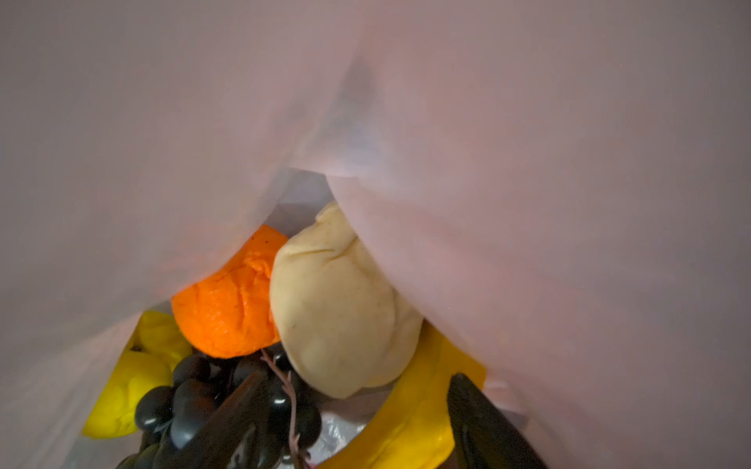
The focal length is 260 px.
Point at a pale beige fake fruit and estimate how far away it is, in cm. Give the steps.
Position in the image: (348, 324)
Edge pixels: (284, 245), (387, 382)
Apparent size = √((387 - 284)² + (382 - 245)²) = 171 px
Physical size ≈ 6.9 cm
Distance from the camera = focal length × physical size / apparent size = 260 × 6.9 / 171 = 10.5 cm
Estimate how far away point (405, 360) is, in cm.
11.3
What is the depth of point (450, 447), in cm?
10.5
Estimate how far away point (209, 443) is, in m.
0.063
